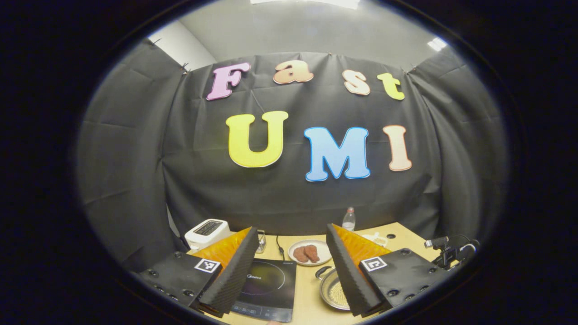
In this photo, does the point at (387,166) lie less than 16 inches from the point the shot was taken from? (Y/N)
N
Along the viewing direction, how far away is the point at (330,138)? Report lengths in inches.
28.5
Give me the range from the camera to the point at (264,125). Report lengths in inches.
30.1
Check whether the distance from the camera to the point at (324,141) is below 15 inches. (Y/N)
N
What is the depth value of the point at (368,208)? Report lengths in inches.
28.1
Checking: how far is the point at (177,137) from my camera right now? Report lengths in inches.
29.4
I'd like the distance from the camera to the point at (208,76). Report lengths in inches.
31.3
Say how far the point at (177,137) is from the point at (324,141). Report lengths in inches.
36.8
